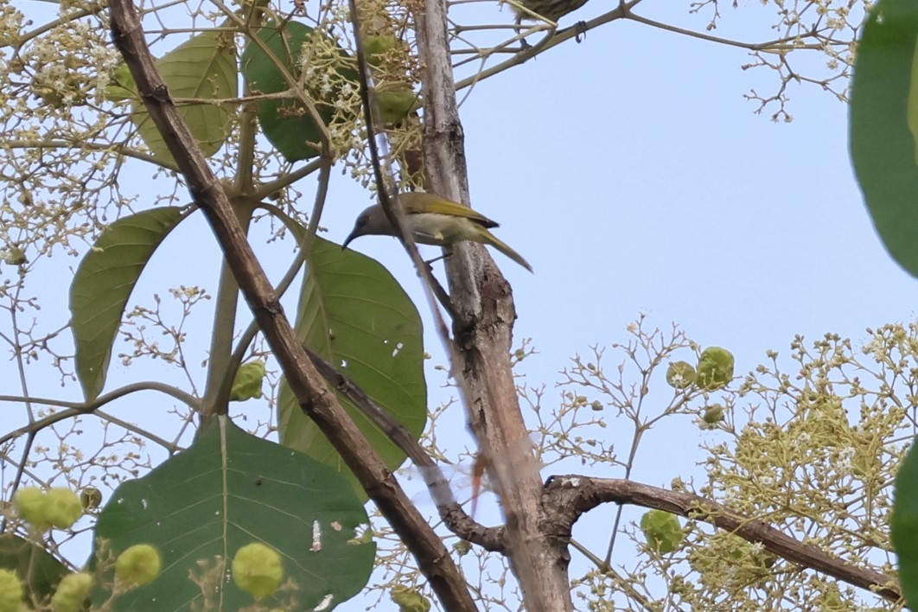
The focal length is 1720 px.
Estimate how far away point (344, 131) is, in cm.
117.9
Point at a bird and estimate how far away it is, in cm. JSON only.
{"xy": [433, 224], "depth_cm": 122.7}
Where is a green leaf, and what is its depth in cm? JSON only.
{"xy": [359, 347], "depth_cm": 130.3}
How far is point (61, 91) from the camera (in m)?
1.157
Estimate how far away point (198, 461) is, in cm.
111.4
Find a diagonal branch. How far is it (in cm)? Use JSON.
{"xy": [710, 513], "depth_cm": 111.4}
